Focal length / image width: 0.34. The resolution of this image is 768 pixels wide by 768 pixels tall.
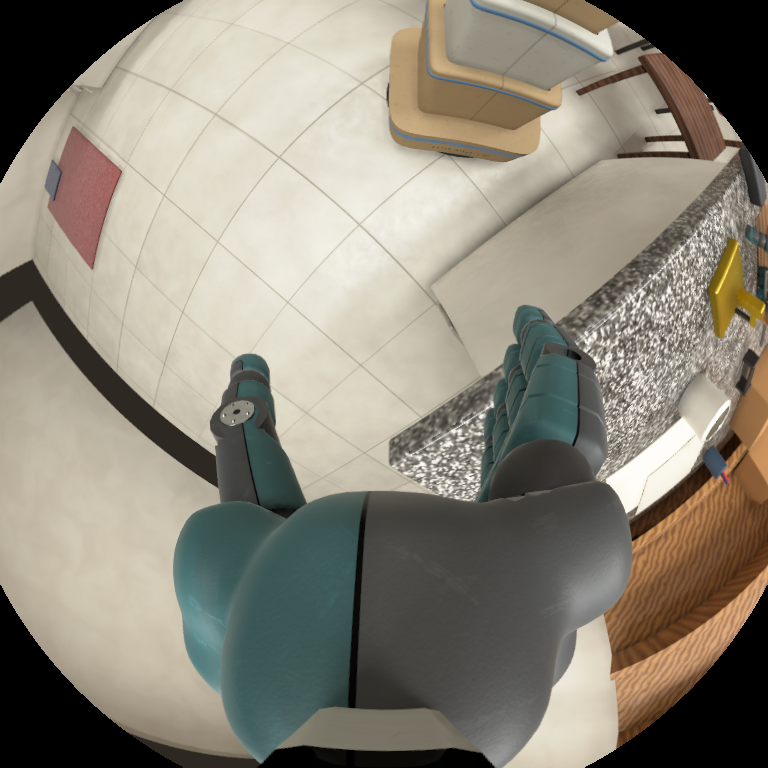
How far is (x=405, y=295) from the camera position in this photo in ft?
3.388

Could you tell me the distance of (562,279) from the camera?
0.423m

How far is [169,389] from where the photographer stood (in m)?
1.345

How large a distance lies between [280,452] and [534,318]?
147 mm

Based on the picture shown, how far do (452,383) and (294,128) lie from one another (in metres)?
1.368

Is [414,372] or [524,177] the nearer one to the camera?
[524,177]

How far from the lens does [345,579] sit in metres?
0.022

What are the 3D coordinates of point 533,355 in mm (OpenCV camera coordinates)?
(66, -13, 102)

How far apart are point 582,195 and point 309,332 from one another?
4.068 ft

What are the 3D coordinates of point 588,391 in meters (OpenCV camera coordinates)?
(0.062, 0.002, 0.062)

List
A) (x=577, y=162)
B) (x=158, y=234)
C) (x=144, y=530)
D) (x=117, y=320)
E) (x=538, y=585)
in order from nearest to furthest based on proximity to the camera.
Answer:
1. (x=538, y=585)
2. (x=577, y=162)
3. (x=158, y=234)
4. (x=117, y=320)
5. (x=144, y=530)

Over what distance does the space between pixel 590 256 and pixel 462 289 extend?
415 millimetres

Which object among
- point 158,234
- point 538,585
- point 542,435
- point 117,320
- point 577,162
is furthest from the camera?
point 117,320

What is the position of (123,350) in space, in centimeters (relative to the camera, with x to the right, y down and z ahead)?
(-182.0, -23.4, 116.2)

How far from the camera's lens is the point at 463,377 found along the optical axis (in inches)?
49.62

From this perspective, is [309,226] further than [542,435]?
Yes

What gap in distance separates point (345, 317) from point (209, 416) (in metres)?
1.180

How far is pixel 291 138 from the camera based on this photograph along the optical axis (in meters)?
0.637

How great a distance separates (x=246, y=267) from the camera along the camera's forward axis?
94.7cm

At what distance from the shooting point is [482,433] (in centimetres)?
29.1

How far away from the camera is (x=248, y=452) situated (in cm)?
9.1

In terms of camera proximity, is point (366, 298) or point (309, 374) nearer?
point (366, 298)

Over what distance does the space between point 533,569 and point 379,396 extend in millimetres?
1313
